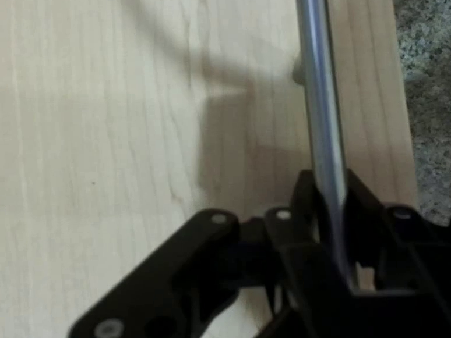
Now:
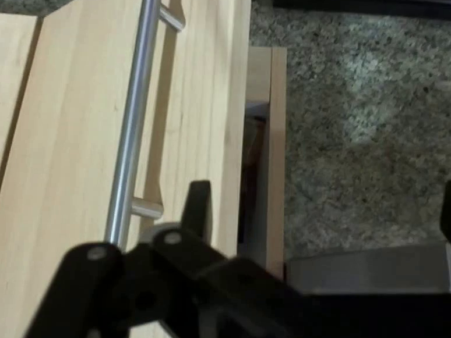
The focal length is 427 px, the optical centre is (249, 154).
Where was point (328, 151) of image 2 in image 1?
hidden
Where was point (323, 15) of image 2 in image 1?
out of view
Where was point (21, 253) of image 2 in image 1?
out of view
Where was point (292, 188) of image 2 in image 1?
hidden
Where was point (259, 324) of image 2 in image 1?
on the gripper
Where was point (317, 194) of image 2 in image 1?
hidden
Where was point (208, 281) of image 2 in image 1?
on the gripper
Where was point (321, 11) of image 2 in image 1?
out of view
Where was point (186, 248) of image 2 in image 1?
on the gripper
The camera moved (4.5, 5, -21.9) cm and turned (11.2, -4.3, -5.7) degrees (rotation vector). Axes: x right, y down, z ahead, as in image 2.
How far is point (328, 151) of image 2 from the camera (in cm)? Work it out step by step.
In image 1: hidden, so can't triangulate
Depth ≈ 71.2 cm
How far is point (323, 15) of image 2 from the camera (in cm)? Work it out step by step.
In image 1: out of view, so can't triangulate
Depth ≈ 80.0 cm
